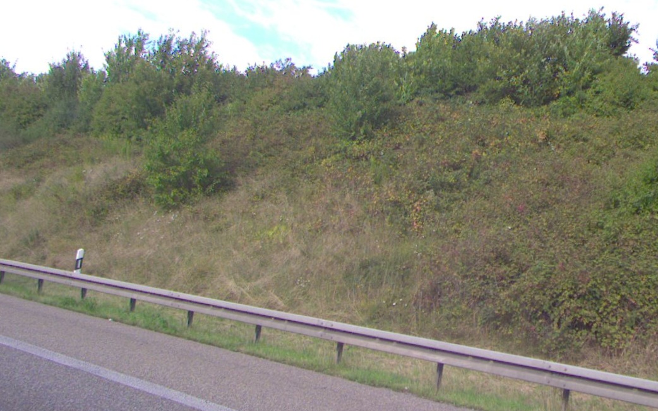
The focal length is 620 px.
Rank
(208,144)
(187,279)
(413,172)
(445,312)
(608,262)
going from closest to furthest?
(608,262) → (445,312) → (187,279) → (413,172) → (208,144)

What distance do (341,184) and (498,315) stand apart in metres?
10.8

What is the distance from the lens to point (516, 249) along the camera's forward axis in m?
14.0

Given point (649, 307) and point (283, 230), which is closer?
point (649, 307)

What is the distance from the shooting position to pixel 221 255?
68.0 feet

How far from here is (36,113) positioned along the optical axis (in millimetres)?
51688

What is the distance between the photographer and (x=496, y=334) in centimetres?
1243

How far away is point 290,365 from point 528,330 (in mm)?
5084

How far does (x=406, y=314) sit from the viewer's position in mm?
13986

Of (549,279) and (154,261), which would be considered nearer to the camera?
(549,279)

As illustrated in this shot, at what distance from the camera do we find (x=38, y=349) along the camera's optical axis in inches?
352

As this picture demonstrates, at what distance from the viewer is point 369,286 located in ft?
51.5

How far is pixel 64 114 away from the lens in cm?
4728

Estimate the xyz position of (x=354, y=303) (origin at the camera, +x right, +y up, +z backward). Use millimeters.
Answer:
(612, -2290, -15086)

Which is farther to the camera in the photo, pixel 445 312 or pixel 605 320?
pixel 445 312

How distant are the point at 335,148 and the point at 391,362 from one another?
1474 centimetres

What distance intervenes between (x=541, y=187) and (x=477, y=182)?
3.25m

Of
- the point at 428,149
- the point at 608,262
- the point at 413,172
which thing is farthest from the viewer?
the point at 428,149

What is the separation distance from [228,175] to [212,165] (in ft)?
5.61

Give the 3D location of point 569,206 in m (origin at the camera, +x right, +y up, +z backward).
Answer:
(5.93, 0.04, -14.82)

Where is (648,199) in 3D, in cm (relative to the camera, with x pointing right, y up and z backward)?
(701, 19, -1293)

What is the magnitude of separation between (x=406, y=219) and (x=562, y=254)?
278 inches

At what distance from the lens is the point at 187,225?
2408 centimetres
